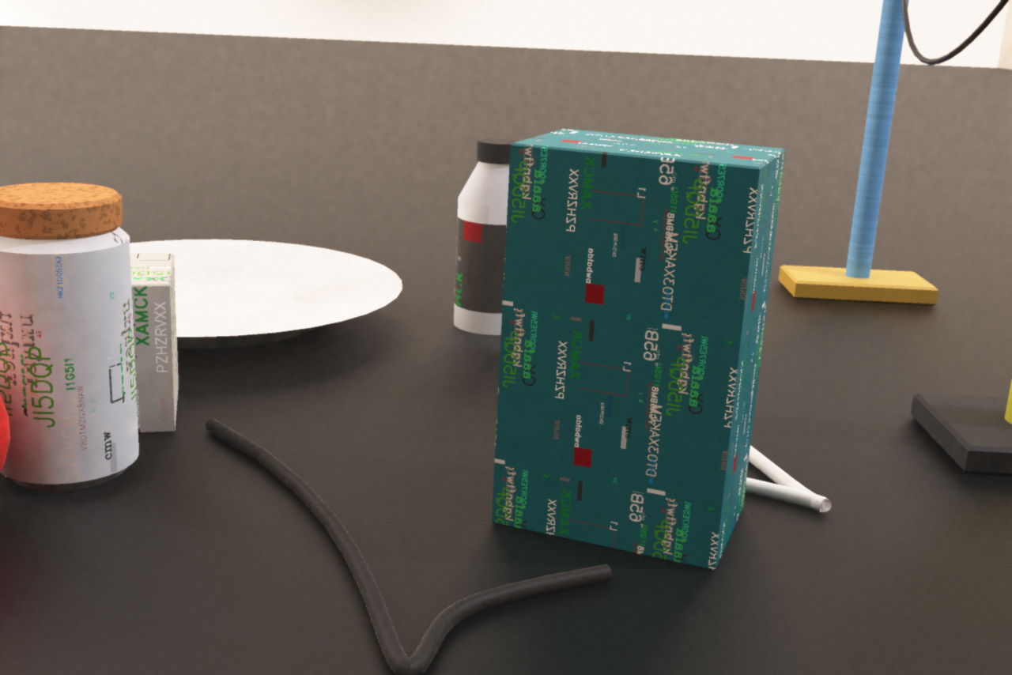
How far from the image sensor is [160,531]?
1.565 ft

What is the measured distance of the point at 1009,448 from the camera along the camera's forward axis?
57.7 centimetres

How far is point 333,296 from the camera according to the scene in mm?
820

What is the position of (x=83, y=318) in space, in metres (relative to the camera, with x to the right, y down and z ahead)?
(-0.178, -0.008, 0.487)

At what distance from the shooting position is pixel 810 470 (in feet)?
1.89

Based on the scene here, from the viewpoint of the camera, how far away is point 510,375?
0.48 meters

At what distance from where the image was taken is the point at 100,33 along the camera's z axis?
4.36 m

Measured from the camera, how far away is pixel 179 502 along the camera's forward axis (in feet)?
1.66

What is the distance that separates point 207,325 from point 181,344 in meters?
0.05

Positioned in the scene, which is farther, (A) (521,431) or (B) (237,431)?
(B) (237,431)

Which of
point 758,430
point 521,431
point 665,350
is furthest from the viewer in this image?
point 758,430

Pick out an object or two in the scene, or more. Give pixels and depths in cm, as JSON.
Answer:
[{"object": "jar", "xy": [66, 336], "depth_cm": 48.5}, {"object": "bottle", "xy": [482, 240], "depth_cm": 75.8}]

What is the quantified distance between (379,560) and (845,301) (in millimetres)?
564

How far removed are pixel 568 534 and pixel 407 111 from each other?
176.5 cm

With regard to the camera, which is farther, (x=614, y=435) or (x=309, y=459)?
(x=309, y=459)

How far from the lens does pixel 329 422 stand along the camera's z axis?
60.5 cm

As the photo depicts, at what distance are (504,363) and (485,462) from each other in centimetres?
10.0

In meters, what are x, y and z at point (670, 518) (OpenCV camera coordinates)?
(0.067, 0.074, 0.469)
